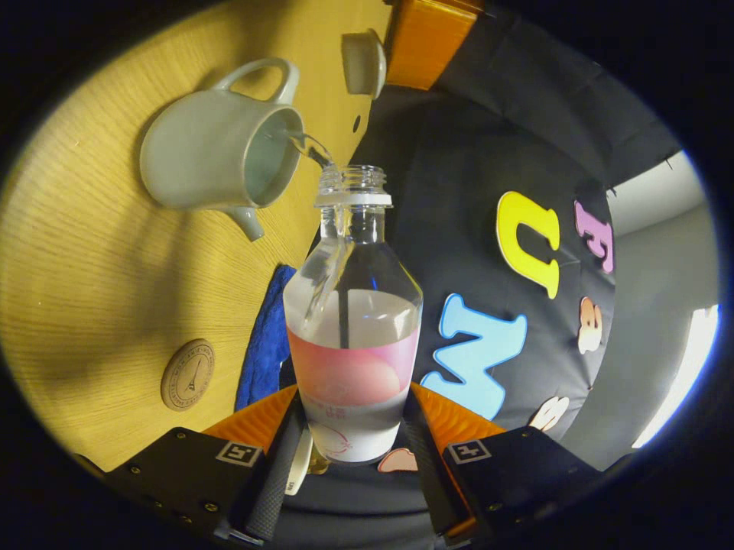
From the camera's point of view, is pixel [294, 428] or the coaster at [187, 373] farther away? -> the coaster at [187, 373]
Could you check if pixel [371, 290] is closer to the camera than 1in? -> no
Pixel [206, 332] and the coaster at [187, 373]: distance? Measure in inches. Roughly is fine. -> 2in
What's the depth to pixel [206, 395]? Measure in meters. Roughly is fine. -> 0.19m
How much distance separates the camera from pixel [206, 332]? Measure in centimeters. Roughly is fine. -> 19cm
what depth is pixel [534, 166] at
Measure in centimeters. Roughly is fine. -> 60cm
